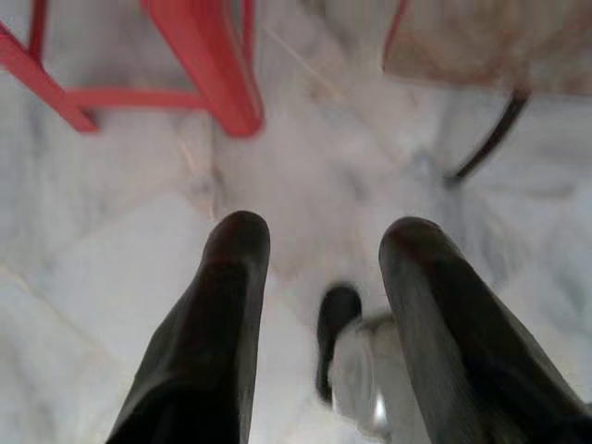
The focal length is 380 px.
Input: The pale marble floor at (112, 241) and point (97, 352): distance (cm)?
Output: ~18.3cm
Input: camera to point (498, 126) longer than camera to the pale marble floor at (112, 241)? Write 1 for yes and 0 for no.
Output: 0
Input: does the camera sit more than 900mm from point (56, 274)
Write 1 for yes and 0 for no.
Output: 0
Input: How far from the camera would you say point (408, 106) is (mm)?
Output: Roughly 682mm.
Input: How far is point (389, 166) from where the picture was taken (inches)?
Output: Point (389, 166) sits about 26.4in away.
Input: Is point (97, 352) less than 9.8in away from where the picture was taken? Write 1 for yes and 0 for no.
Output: 0
